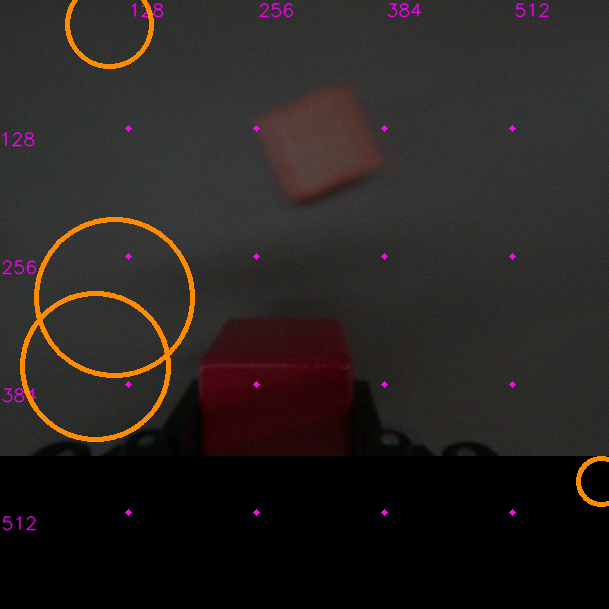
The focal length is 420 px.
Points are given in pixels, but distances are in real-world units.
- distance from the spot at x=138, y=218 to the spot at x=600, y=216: 328 millimetres.
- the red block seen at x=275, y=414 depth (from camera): 136 millimetres.
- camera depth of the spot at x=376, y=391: 293 millimetres.
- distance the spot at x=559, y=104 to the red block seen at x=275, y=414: 293 millimetres.
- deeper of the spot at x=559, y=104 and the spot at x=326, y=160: The spot at x=559, y=104.
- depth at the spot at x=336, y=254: 287 millimetres.
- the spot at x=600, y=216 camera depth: 307 millimetres.
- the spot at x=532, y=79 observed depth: 297 millimetres.
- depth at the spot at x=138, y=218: 272 millimetres.
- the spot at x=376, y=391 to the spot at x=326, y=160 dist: 169 millimetres.
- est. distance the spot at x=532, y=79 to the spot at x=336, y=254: 185 millimetres.
